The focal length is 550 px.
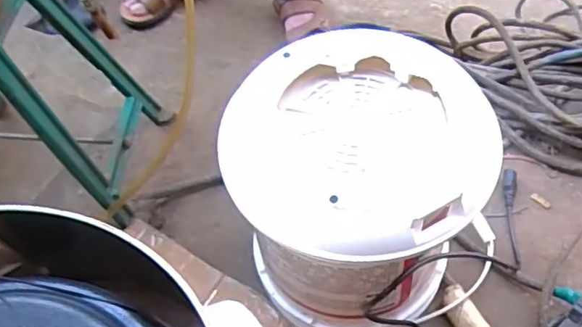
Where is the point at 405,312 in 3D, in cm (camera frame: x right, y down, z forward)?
(13.9, 18.0, 65.2)

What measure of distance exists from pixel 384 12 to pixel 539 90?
522mm

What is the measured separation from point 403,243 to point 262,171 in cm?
14.2

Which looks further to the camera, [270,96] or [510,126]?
[510,126]

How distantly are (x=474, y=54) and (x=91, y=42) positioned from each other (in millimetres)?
721

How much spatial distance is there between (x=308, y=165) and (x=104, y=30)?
65.9 cm

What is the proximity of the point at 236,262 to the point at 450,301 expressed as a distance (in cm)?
29.2

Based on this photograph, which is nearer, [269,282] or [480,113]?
[480,113]

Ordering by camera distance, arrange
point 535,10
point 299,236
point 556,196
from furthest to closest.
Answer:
point 535,10
point 556,196
point 299,236

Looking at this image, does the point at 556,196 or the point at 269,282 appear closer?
the point at 269,282

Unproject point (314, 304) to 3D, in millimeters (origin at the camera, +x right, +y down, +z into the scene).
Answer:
(29, 162, 630)

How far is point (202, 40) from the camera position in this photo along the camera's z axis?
46.42 inches

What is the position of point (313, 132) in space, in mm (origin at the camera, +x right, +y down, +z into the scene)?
(23, -29, 532)

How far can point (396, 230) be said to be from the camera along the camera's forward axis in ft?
1.456

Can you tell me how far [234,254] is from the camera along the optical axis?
77.6 centimetres

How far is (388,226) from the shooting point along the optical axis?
44.3 centimetres

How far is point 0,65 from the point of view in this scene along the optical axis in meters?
0.553

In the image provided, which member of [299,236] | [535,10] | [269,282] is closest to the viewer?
[299,236]

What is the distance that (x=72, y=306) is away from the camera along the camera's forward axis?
0.344m

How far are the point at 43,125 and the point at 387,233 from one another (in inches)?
15.18

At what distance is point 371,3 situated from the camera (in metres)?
1.313

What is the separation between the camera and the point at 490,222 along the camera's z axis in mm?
788

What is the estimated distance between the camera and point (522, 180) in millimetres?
836
